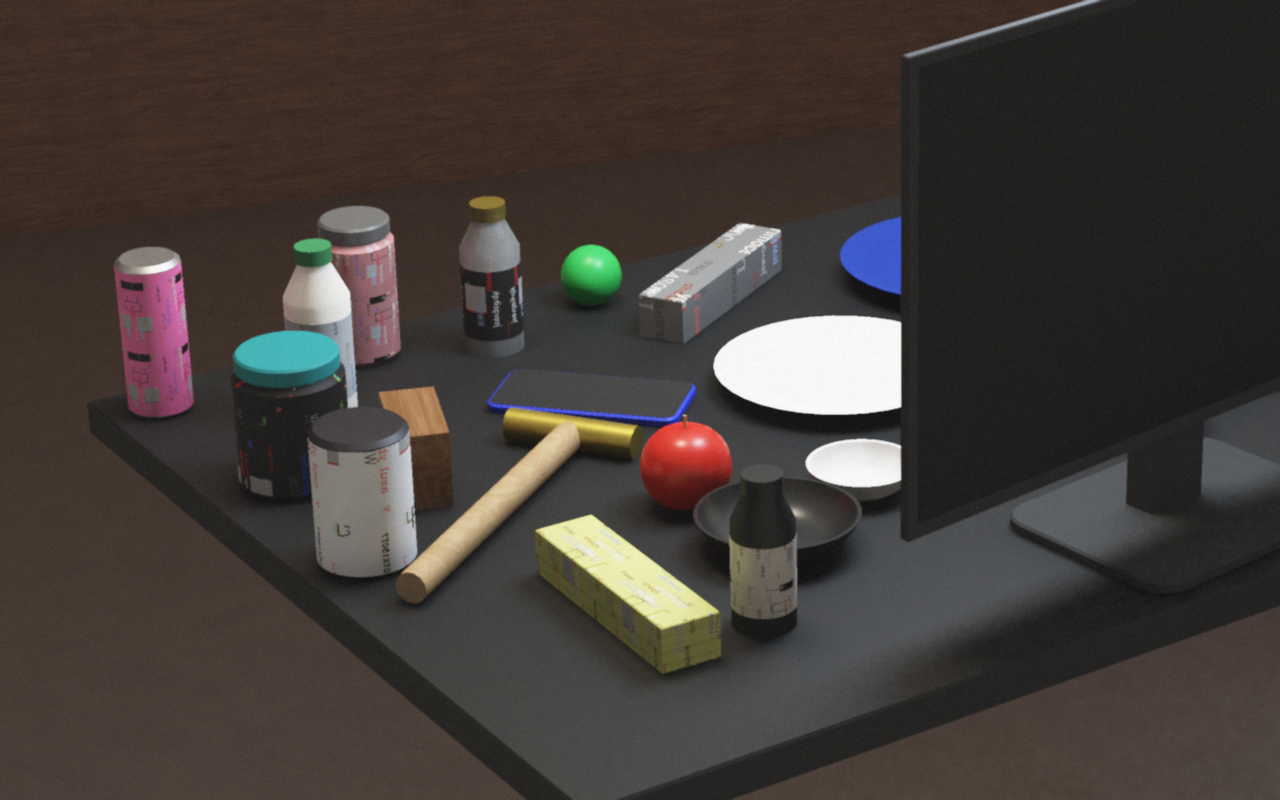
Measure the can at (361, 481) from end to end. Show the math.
True size ≈ 12.7 cm
Edge pixels: (356, 407), (369, 579)
Size in pixels = sqrt((369 - 356)^2 + (579 - 407)^2) = 172 px
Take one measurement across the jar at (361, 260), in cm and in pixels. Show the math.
True size ≈ 13.3 cm
Edge pixels: (348, 207), (386, 361)
Size in pixels = sqrt((386 - 348)^2 + (361 - 207)^2) = 159 px
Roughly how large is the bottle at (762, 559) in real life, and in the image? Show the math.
True size ≈ 12.4 cm
Edge pixels: (761, 464), (764, 637)
Size in pixels = sqrt((764 - 761)^2 + (637 - 464)^2) = 173 px
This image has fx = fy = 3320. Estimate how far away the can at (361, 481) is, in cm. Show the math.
Distance = focal length * true size / size in pixels = 3320 * 12.7 / 172 = 245.1 cm
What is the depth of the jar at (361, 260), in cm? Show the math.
Distance = focal length * true size / size in pixels = 3320 * 13.3 / 159 = 277.7 cm
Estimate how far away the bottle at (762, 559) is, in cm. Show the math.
Distance = focal length * true size / size in pixels = 3320 * 12.4 / 173 = 238.0 cm
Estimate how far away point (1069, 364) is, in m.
2.34
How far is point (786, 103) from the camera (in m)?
6.03
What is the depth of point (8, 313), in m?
5.40
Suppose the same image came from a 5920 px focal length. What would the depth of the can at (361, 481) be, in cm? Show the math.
Distance = focal length * true size / size in pixels = 5920 * 12.7 / 172 = 437.1 cm
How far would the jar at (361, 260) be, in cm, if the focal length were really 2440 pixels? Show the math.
Distance = focal length * true size / size in pixels = 2440 * 13.3 / 159 = 204.1 cm
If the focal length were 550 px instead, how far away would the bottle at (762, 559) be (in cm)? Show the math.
Distance = focal length * true size / size in pixels = 550 * 12.4 / 173 = 39.4 cm
